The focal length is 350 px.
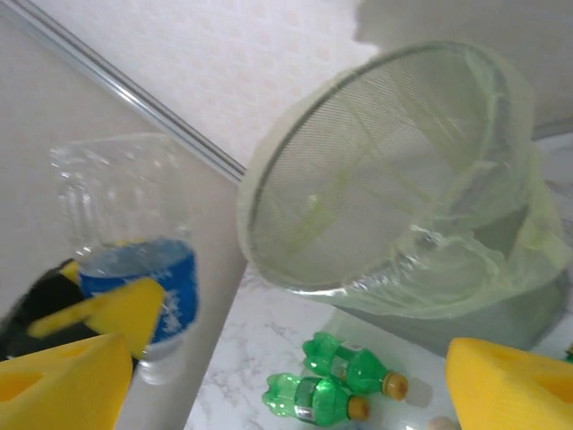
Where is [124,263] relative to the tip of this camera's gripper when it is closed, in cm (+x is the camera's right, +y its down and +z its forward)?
(-9.2, -1.0, 10.5)

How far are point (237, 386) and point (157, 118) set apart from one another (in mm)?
603

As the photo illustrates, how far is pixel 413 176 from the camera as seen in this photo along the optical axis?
441 millimetres

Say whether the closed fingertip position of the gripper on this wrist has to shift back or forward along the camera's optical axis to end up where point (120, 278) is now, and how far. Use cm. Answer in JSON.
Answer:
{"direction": "forward", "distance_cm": 10.3}

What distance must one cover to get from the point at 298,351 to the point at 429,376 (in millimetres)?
239

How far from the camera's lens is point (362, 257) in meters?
0.461

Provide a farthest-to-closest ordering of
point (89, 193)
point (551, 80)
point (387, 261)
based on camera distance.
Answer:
point (551, 80) > point (387, 261) > point (89, 193)

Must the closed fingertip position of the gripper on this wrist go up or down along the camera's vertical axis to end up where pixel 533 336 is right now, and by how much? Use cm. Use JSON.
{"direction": "down", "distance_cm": 8.6}

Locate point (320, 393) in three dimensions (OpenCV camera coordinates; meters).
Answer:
(0.047, 0.240, 0.478)

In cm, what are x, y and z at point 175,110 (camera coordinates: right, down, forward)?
(-25.4, -24.7, 80.9)

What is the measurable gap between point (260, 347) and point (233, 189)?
1.432 ft

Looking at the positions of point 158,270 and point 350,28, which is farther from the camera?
point 350,28

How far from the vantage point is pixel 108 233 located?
7.67 inches

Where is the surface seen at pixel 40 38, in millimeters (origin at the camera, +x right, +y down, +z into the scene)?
(-474, -347, 675)

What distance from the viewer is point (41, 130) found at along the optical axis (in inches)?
26.08

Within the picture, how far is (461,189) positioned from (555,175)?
0.356 meters

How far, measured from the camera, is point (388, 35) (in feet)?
1.553

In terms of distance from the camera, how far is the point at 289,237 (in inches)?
16.24

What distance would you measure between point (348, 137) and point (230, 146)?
51.0 cm

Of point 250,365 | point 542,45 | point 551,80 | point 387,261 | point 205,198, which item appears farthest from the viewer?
point 205,198

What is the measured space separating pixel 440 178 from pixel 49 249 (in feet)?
2.218

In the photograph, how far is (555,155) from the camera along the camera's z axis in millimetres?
475

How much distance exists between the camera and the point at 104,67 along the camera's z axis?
2.400 feet

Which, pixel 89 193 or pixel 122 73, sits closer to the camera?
pixel 89 193

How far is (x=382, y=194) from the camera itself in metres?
0.458

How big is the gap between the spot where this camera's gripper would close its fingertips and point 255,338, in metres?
0.658

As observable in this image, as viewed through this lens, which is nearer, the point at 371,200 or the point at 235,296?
the point at 371,200
